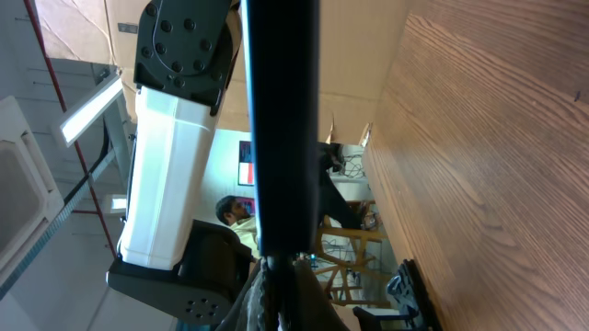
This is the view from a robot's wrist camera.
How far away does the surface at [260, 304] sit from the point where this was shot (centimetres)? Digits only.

6.4

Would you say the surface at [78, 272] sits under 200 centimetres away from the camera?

no

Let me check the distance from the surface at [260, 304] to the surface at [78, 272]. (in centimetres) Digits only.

436.0

